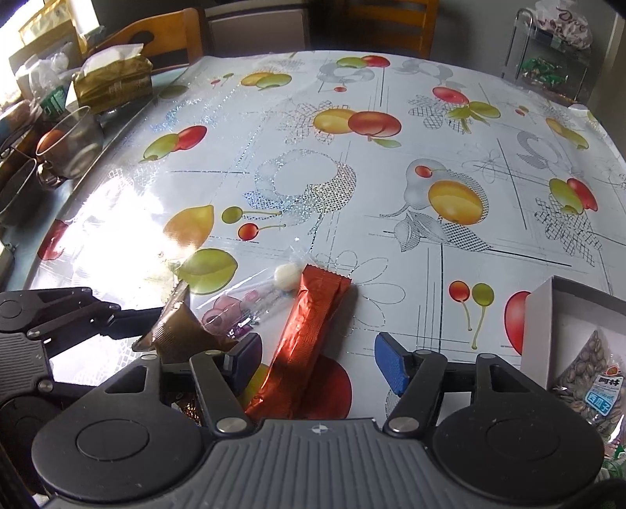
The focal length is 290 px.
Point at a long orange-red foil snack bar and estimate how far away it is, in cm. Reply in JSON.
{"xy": [309, 341], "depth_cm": 17.3}
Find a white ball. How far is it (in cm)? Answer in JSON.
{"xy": [287, 277], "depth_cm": 20.5}
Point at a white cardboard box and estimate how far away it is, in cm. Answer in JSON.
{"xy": [540, 313], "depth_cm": 15.1}
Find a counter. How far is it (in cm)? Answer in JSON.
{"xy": [391, 129], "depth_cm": 29.5}
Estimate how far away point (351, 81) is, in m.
0.362
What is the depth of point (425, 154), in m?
0.272
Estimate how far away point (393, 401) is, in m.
0.164
